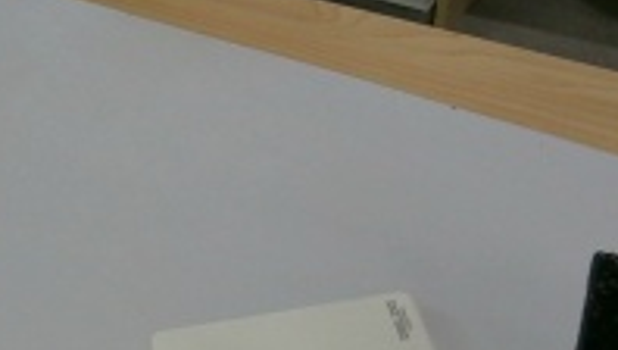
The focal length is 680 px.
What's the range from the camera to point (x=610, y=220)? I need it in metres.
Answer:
0.279
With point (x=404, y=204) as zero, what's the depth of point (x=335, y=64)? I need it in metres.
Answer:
0.114
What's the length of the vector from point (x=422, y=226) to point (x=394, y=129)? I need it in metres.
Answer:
0.062
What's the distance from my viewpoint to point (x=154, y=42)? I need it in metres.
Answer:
0.382
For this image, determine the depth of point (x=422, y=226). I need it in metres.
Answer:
0.277
